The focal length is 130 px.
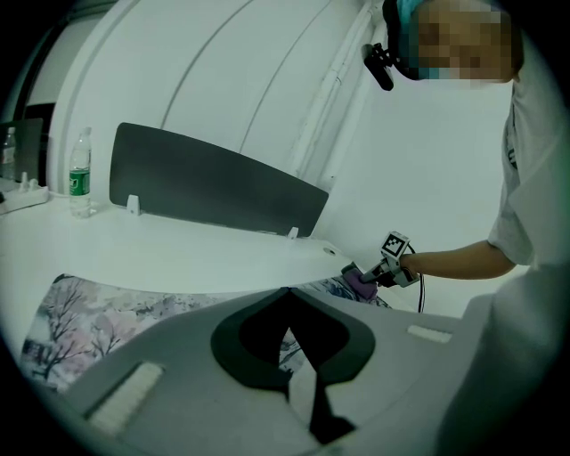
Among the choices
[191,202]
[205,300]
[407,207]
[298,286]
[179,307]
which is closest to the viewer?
[179,307]

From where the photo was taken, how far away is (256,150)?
497 millimetres

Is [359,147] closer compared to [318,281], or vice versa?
[318,281]

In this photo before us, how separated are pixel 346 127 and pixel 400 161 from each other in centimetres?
32.3

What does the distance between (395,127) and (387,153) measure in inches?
6.76

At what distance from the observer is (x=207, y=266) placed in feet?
0.865

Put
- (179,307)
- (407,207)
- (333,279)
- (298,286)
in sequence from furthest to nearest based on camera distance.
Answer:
(407,207)
(333,279)
(298,286)
(179,307)

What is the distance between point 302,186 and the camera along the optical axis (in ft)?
1.687

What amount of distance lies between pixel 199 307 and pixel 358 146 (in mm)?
959

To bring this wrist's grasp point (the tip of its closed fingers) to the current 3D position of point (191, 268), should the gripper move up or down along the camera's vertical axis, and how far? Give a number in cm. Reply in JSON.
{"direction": "down", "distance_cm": 3.8}

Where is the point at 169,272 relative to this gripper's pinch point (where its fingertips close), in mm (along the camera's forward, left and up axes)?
(91, 233, -38)

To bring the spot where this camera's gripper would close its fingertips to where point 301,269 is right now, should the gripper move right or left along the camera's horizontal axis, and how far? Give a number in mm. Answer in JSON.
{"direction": "right", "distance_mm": 36}

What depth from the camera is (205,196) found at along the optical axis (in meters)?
0.371

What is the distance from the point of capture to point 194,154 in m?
0.303

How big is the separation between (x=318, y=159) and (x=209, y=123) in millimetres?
513

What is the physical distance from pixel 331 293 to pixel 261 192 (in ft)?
1.272

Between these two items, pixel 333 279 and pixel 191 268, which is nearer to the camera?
pixel 191 268

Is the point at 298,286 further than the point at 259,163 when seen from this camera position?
No

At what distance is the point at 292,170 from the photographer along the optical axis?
1.675ft

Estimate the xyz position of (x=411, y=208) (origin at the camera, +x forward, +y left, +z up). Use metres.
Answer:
(0.485, -0.567, 0.072)

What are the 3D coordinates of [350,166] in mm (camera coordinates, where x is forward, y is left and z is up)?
(712, -371, 339)

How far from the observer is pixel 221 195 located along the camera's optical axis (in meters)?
0.394

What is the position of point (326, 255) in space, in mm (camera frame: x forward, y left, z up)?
(591, -178, -140)

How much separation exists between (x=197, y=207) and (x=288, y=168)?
1.218 ft

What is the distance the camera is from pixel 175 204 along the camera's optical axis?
0.335 m

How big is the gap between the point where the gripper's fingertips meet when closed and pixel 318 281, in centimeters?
30.1

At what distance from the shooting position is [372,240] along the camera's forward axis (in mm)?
607
